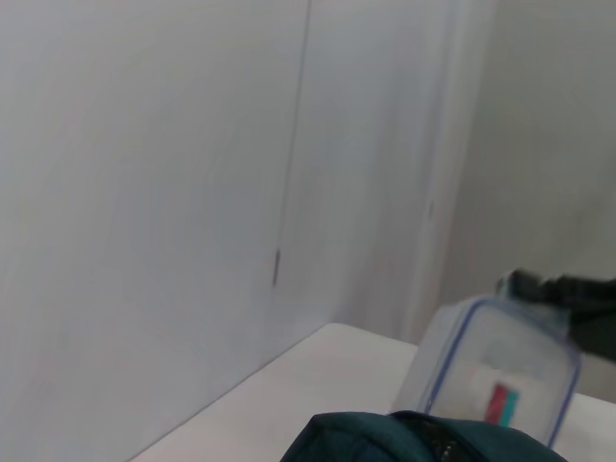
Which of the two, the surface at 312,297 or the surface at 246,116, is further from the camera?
the surface at 312,297
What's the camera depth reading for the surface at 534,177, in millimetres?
about 1670 mm
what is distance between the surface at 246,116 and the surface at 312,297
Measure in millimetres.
about 341 mm
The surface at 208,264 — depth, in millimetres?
about 547 mm
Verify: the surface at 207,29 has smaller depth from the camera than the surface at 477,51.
yes
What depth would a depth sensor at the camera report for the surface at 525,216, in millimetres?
about 1695 mm
